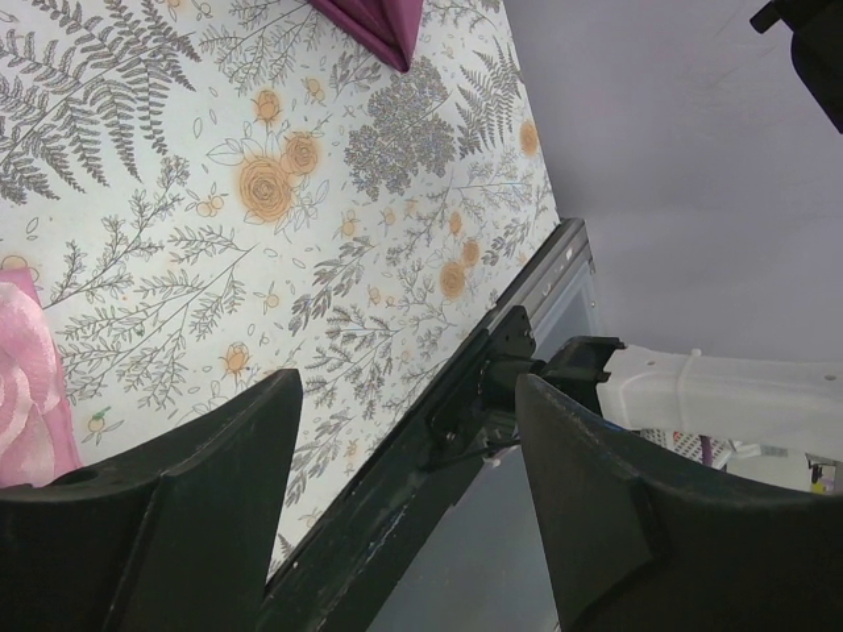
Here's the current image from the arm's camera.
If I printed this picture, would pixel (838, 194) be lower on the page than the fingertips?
No.
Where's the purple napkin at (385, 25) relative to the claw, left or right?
Left.
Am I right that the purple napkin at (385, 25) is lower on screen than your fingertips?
No.
